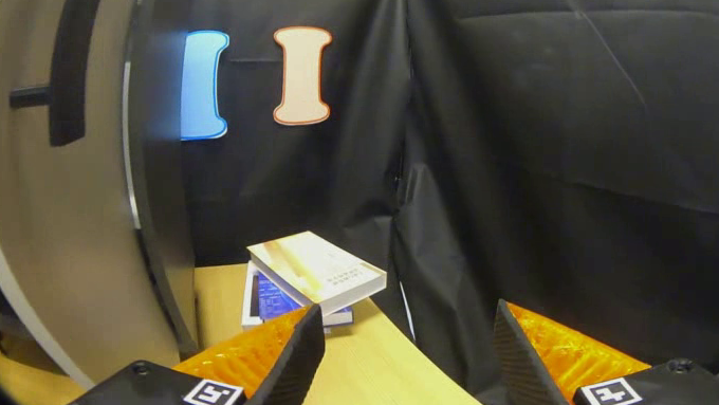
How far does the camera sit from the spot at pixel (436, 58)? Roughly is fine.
I'd estimate 25cm.
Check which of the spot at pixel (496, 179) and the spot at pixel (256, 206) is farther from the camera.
The spot at pixel (256, 206) is more distant.
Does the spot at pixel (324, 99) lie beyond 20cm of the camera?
yes
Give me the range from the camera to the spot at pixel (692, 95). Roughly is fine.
Approximately 10cm.
